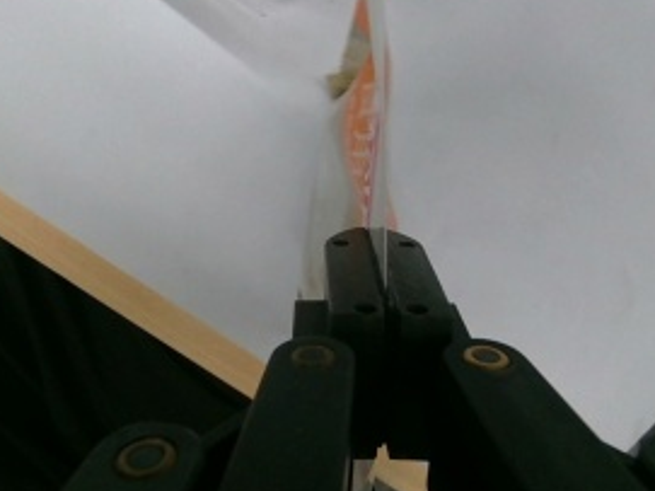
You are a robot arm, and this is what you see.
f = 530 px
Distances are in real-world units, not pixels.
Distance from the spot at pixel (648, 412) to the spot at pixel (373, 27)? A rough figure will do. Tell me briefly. Just about 27 centimeters.
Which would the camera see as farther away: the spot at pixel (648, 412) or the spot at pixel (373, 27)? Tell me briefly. Farther: the spot at pixel (648, 412)
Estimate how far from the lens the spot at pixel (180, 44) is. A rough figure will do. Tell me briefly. About 27 centimeters.
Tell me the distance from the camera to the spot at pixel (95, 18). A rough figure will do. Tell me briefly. Somewhere near 27 centimeters.
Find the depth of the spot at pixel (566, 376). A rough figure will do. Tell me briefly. Depth: 31 centimeters.
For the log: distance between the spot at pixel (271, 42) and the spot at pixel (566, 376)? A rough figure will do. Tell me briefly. I'd say 25 centimeters.
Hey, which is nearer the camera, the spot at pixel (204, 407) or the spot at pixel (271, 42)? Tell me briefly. The spot at pixel (271, 42), I think.
